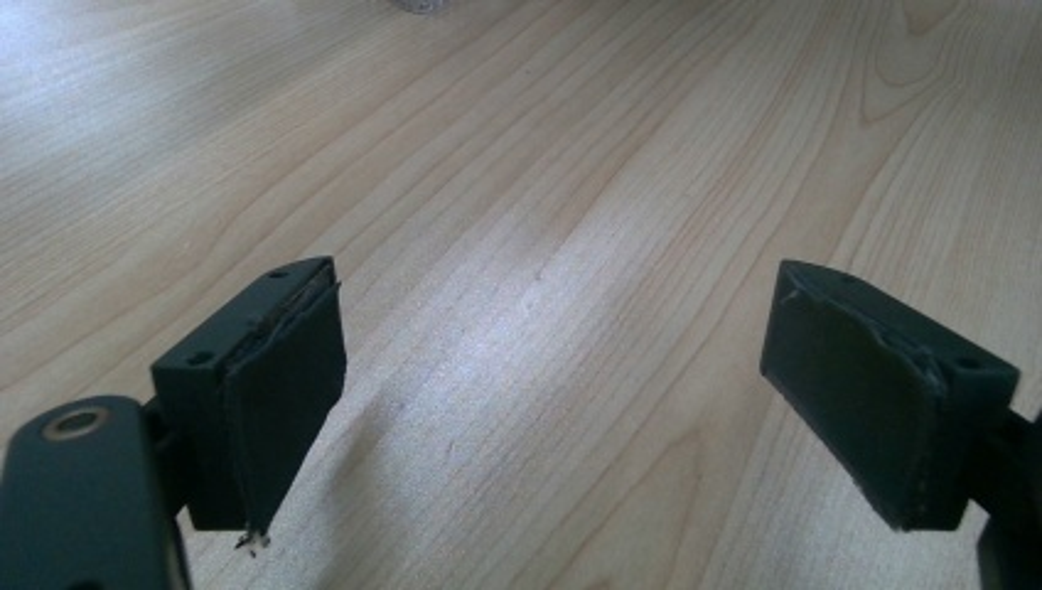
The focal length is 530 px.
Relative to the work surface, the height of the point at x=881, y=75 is 0.0 centimetres.
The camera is 11.9 centimetres above the work surface.
